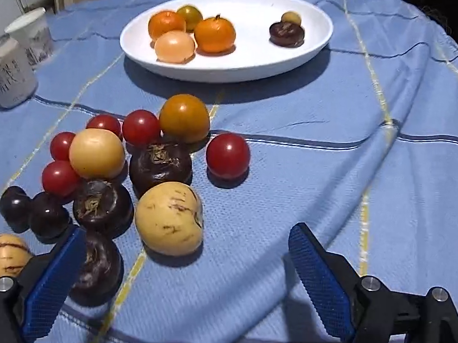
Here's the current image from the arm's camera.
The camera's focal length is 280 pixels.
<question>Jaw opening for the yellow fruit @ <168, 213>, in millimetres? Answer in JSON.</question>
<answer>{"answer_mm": 37}</answer>
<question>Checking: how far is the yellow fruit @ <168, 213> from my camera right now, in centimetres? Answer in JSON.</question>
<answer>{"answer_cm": 13.8}</answer>
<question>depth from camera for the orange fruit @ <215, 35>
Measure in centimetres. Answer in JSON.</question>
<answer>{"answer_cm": 27.7}</answer>
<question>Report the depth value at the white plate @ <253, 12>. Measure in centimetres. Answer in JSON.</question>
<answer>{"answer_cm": 36.8}</answer>
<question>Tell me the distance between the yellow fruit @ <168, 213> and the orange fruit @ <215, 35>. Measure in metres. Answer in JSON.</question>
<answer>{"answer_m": 0.213}</answer>
